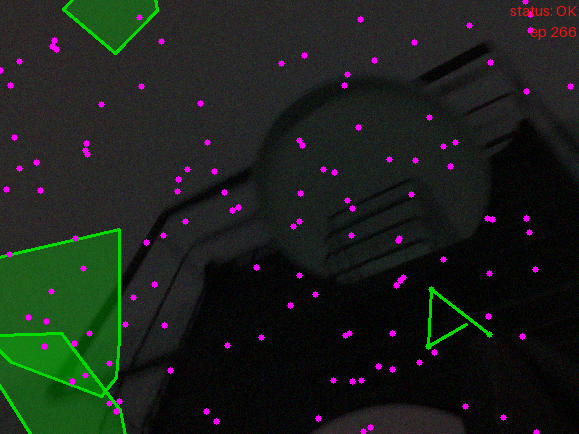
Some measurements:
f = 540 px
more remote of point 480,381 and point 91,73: point 91,73
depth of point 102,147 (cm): 68.0
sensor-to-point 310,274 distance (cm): 61.0
